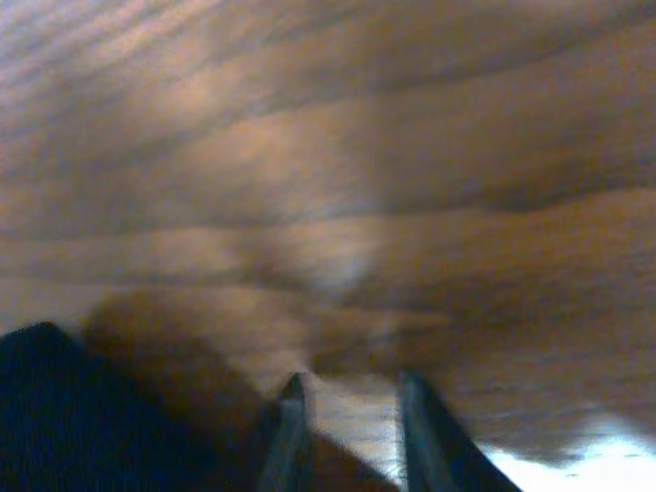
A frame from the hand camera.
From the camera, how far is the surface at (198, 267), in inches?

Estimated at 5 inches.

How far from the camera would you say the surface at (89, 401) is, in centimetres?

Roughly 12 centimetres from the viewpoint.

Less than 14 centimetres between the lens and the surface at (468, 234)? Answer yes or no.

yes

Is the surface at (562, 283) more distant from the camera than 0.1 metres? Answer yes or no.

no

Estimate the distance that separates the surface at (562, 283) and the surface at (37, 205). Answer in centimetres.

About 14 centimetres.

